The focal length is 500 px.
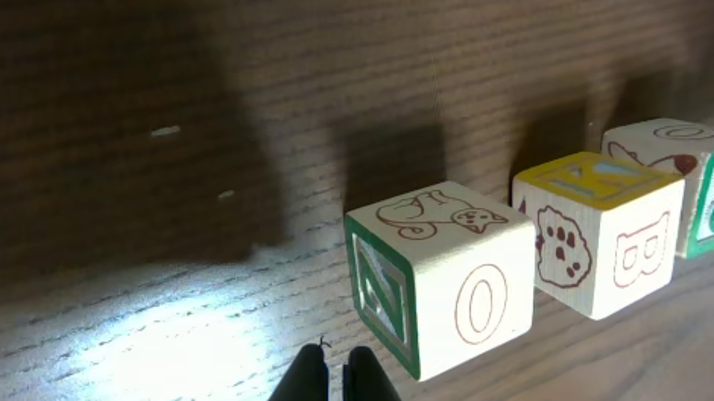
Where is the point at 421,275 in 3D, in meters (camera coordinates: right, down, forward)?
(0.012, 0.014, 0.094)

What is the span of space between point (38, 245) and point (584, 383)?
187 mm

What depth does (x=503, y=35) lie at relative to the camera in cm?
12.4

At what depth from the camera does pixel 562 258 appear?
0.417 feet

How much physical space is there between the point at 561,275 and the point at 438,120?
51 millimetres

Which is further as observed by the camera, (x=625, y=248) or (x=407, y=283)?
(x=625, y=248)

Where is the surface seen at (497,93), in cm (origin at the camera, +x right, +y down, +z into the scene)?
(3.6, -2.8, 12.8)

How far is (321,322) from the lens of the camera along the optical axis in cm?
12.5

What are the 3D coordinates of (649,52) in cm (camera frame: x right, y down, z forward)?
(8.8, -4.5, 15.0)

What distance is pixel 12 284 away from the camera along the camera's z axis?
8.9 centimetres

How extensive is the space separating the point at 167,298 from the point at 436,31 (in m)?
0.085

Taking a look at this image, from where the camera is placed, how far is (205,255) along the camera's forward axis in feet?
0.344

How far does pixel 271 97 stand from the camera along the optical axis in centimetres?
10.1

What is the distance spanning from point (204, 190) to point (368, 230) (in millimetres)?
35

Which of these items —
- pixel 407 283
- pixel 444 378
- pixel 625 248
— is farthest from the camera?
pixel 444 378

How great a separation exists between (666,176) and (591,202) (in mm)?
24

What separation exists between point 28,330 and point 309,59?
0.254 ft

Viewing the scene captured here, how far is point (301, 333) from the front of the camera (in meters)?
0.123

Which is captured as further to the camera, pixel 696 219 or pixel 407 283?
pixel 696 219

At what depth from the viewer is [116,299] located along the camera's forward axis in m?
0.099

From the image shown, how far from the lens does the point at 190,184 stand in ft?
0.324

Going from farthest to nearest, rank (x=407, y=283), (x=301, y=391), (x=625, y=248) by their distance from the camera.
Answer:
(x=625, y=248), (x=407, y=283), (x=301, y=391)
